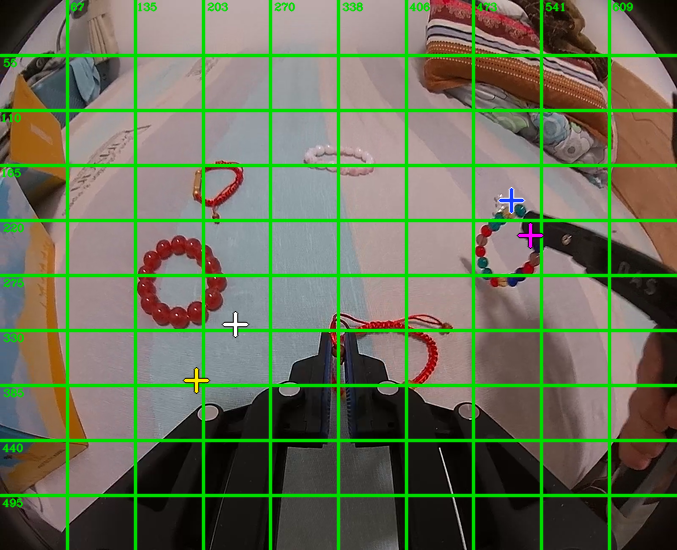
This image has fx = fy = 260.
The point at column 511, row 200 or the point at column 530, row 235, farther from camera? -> point at column 511, row 200
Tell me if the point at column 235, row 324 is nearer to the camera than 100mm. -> No.
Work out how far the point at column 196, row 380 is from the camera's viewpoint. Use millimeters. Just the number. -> 132
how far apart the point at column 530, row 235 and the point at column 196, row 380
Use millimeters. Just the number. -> 225
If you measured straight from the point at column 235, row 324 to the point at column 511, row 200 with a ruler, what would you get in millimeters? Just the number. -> 363
